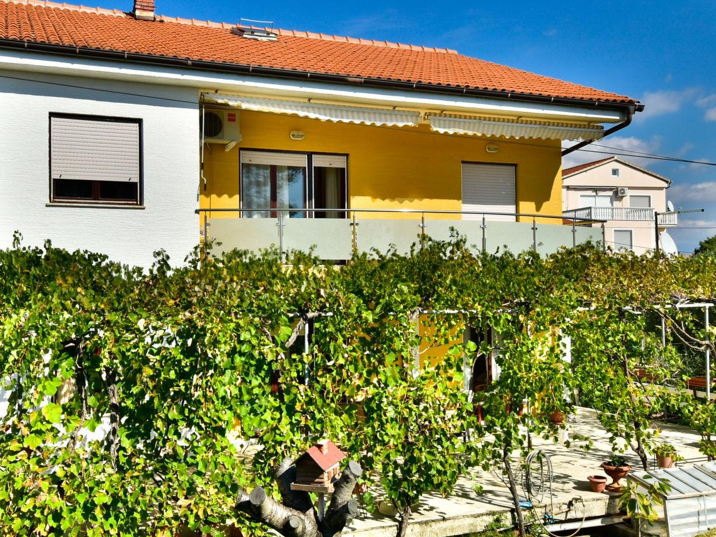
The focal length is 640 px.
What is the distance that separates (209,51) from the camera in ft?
51.0

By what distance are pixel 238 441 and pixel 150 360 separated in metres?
2.76

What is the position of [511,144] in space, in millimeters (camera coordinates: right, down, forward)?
(4703, -3923, 20772)

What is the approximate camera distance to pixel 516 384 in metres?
10.7

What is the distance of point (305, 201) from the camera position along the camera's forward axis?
17.6 metres

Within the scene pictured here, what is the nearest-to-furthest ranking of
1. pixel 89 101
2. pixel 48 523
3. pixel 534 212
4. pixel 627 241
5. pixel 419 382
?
1. pixel 48 523
2. pixel 419 382
3. pixel 89 101
4. pixel 534 212
5. pixel 627 241

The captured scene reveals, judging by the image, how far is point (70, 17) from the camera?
16741 millimetres

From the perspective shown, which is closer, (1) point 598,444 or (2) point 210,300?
(2) point 210,300

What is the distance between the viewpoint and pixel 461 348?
33.3 feet

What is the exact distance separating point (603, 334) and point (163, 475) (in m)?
8.41

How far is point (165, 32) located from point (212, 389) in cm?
1336

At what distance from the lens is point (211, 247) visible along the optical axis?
14.3 meters

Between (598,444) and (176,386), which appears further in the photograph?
(598,444)

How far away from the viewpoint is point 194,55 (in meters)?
14.6

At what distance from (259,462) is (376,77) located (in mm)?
11077

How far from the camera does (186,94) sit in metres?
14.3

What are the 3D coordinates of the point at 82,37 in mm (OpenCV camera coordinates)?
(-6361, -5327, 13978)

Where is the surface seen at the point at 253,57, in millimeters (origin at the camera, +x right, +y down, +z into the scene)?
(-2675, -5333, 15867)

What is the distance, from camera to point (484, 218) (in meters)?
18.7

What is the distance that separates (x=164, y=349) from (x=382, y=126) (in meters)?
12.3

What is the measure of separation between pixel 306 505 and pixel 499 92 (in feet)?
42.7

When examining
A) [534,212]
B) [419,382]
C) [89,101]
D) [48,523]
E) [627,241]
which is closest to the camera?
[48,523]

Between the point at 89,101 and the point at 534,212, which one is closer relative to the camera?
the point at 89,101
